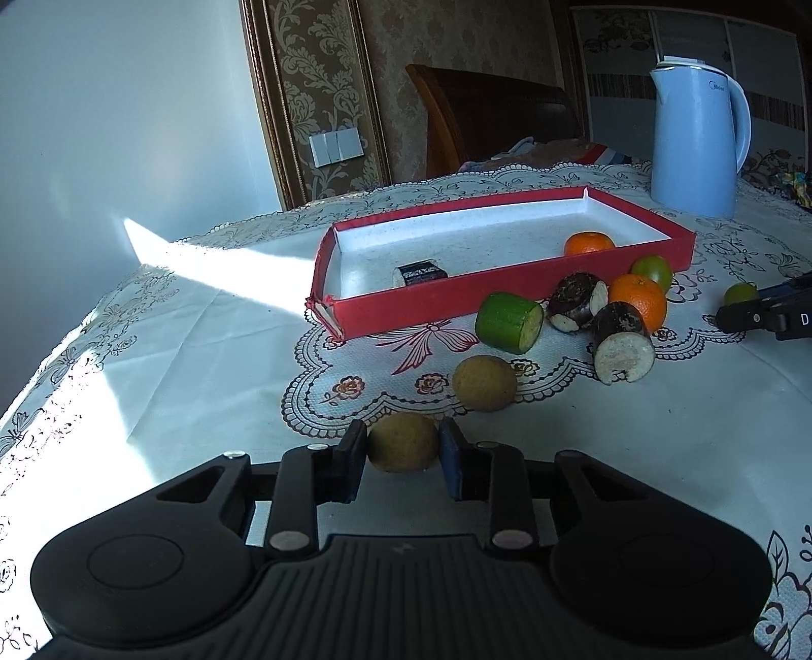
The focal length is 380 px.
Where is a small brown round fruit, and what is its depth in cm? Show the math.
Position in the image: (483, 381)
Edge pixels: (452, 383), (517, 383)
Size in pixels = 517 - 452 = 65 px
Physical size ~ 3.1 cm
Depth = focal length * physical size / size in pixels = 380 * 3.1 / 65 = 18.1 cm
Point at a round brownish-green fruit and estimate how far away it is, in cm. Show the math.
Position in the image: (404, 443)
Edge pixels: (403, 412), (403, 472)
Size in pixels = 472 - 412 = 60 px
Physical size ~ 2.3 cm
Depth = focal length * physical size / size in pixels = 380 * 2.3 / 60 = 14.6 cm
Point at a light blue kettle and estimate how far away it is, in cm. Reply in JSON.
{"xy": [700, 147], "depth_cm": 34.9}
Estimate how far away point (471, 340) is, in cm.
23.2
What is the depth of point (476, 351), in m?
0.221
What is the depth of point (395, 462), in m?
0.139
